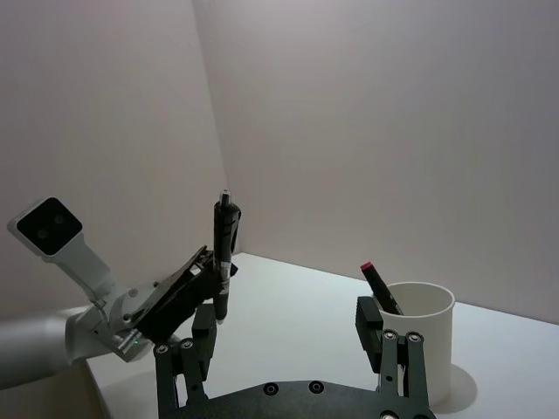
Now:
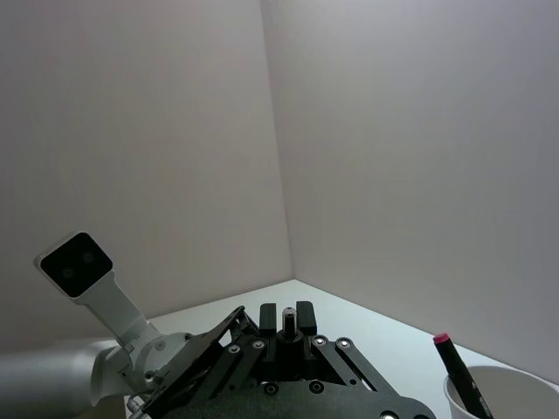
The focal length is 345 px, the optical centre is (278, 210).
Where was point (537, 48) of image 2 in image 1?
[427, 31]
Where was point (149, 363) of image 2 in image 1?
[125, 308]
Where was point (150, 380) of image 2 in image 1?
[128, 321]
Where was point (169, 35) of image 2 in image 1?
[97, 16]
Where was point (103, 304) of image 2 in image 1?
[76, 261]
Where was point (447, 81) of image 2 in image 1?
[363, 59]
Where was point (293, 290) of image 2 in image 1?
[242, 260]
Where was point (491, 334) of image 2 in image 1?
[410, 272]
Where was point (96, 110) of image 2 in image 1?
[25, 94]
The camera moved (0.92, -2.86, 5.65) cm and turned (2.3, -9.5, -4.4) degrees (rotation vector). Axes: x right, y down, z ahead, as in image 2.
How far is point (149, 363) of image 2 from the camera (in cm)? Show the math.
In image 1: (125, 308)
Lens distortion: small
Corrected for the turn = (125, 308) rotated by (-2.3, 9.5, 4.4) degrees = (181, 308)
Shift in y = 308 − 363 = -55 px
Pixels from centre = 308 − 210 = 98 px
Depth = (focal length × move down − pixels from centre × move ahead) / shift = (345 × (-2.86) − 98 × 5.65) / (-55) = (-986.7 − 553.7) / (-55) = -1540.4 / (-55) = 28.0 cm
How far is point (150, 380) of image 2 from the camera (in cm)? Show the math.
In image 1: (128, 321)
Lens distortion: small
Corrected for the turn = (128, 321) rotated by (-2.3, 9.5, 4.4) degrees = (182, 320)
Shift in y = 320 − 380 = -60 px
Pixels from centre = 320 − 210 = 110 px
Depth = (focal length × move down − pixels from centre × move ahead) / shift = (345 × (-2.86) − 110 × 5.65) / (-60) = (-986.7 − 621.5) / (-60) = -1608.2 / (-60) = 26.8 cm
